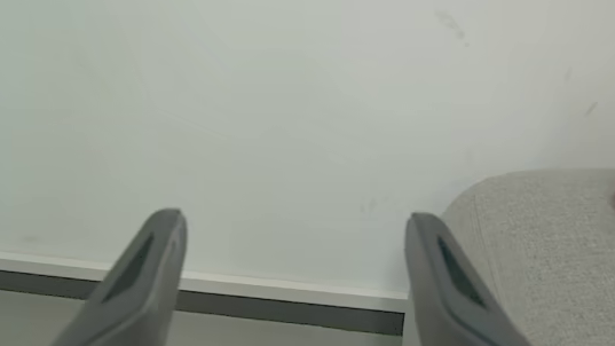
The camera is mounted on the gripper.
Comparing point (152, 158) with point (341, 49), the nearer to the camera is point (341, 49).
In camera coordinates, point (312, 219) has a depth of 72 centimetres.
The photo places point (8, 87) at a depth of 69 centimetres.
The range from the camera to point (229, 83) is 65 centimetres.
